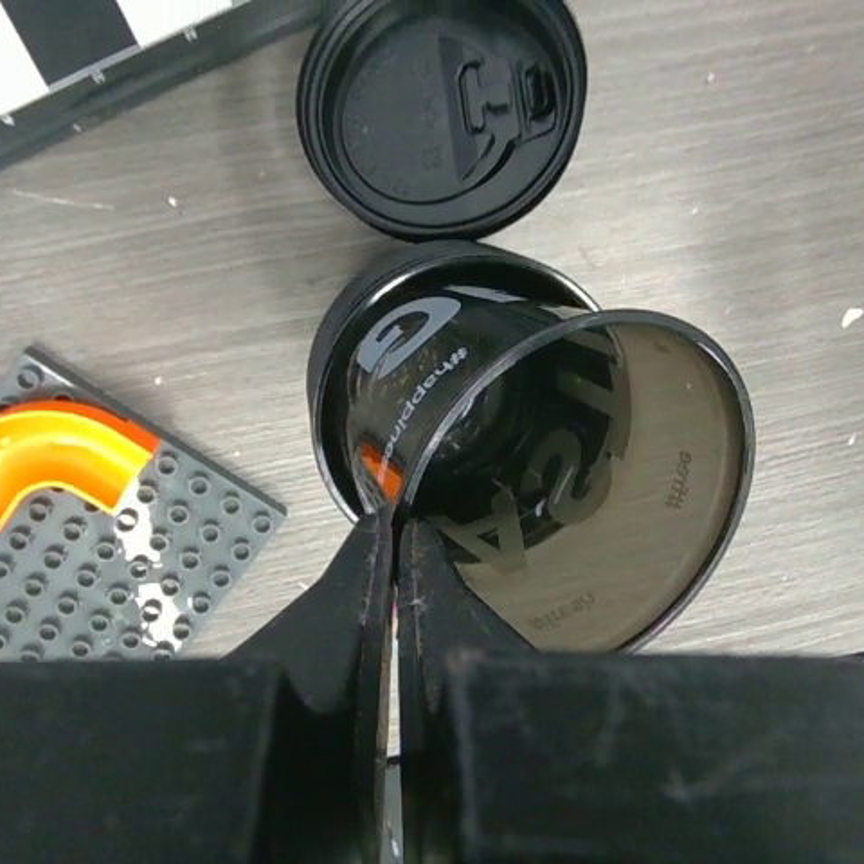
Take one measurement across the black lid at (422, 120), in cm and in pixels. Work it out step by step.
Actual span ≈ 9.0 cm
Opposite edges: (299, 120), (580, 120)
Span in the image = 580 - 299 = 281 px
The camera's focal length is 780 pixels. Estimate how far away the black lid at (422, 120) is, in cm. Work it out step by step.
Distance from the camera = focal length × actual span / span in the image = 780 × 9.0 / 281 = 25.0 cm
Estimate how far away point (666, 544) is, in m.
0.185
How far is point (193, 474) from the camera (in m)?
0.332
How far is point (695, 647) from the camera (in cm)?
41.1
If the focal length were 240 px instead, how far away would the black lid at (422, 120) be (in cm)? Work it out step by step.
Distance from the camera = focal length × actual span / span in the image = 240 × 9.0 / 281 = 7.7 cm
